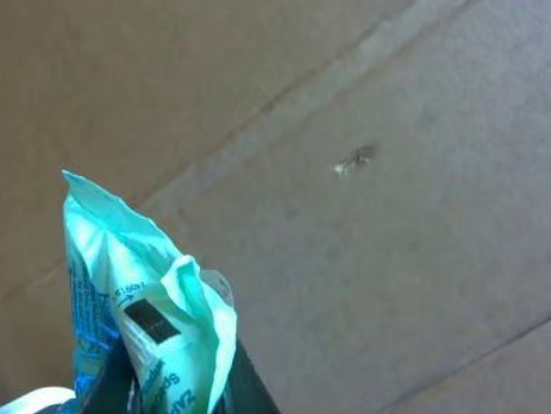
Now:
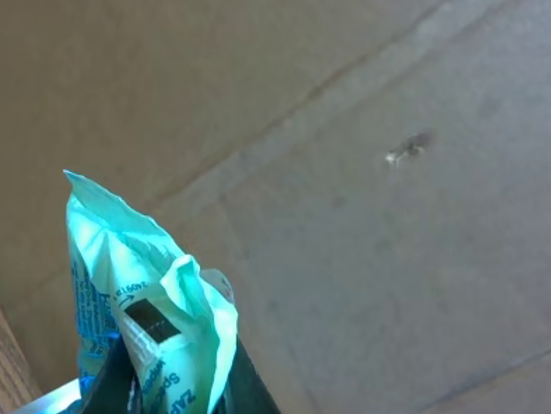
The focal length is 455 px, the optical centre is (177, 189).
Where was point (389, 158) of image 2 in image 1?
[338, 169]
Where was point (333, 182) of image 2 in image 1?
[286, 193]
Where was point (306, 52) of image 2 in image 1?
[258, 68]
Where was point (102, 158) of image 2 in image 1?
hidden
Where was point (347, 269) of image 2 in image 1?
[301, 277]
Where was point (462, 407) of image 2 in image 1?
[413, 410]
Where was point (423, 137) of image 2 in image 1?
[368, 148]
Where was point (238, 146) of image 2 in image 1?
[195, 159]
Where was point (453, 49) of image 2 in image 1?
[393, 65]
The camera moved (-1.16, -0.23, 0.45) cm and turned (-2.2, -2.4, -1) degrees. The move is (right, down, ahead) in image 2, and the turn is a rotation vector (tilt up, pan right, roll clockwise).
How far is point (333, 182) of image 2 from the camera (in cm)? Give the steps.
Same point in image 1: (286, 193)
Lens distortion: small
With the camera's turn undone = (286, 193) rotated by (2.2, 2.4, 1) degrees = (306, 178)
Parallax in x = 306 − 333 = -27 px
Pixels from centre = 306 − 177 = 129 px
Depth = (focal length × move right − pixels from centre × move ahead) / parallax = (455 × (-1.16) − 129 × 0.45) / (-27) = (-527.8 − 58.05) / (-27) = -585.85 / (-27) = 21.7 cm
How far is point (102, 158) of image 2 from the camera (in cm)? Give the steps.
Same point in image 1: hidden, so can't triangulate
Depth by eye ≈ 25.9 cm
